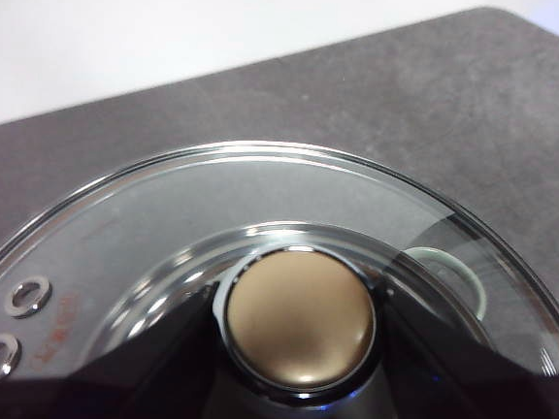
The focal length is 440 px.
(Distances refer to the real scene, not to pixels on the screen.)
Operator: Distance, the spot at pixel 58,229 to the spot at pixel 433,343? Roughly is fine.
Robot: Estimated: 170 mm.
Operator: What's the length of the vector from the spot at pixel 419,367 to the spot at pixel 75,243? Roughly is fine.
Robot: It's about 157 mm.
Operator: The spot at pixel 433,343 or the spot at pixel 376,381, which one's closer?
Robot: The spot at pixel 433,343 is the nearer one.
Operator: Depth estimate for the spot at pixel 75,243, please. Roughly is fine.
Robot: Looks like 197 mm.
